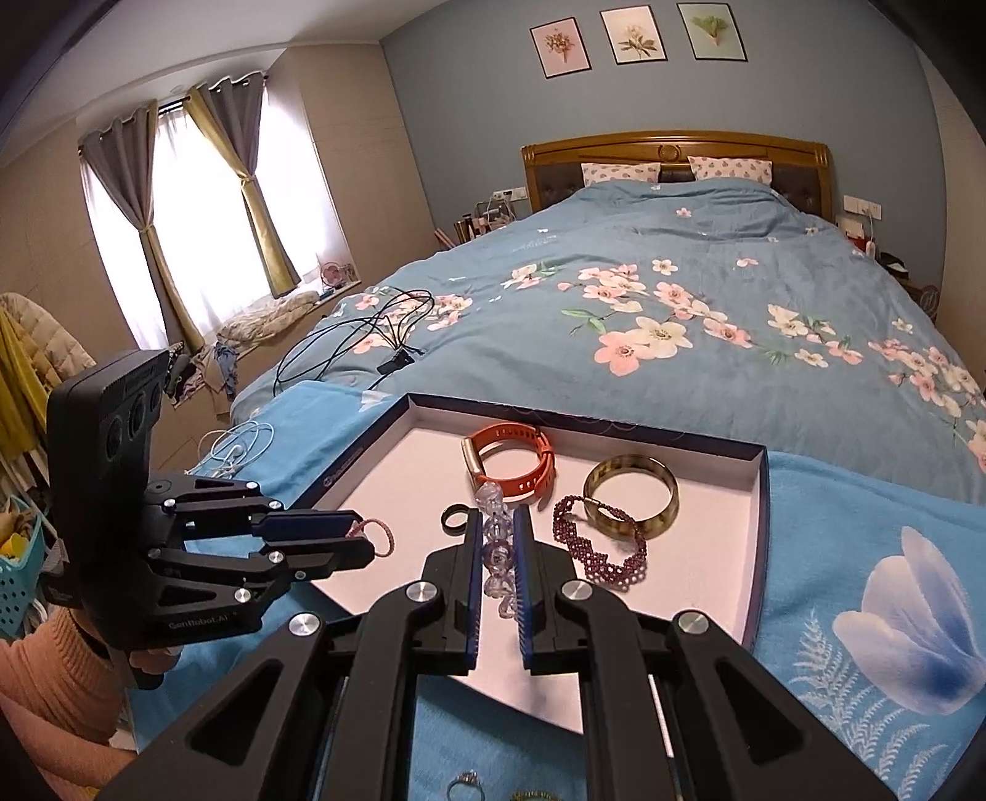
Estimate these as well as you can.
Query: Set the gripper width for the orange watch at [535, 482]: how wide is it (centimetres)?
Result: approximately 6.0 cm
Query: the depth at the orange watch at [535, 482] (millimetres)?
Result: approximately 247 mm
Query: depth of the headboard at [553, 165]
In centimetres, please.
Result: approximately 182.6 cm
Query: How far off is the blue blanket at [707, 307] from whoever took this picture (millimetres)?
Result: approximately 592 mm
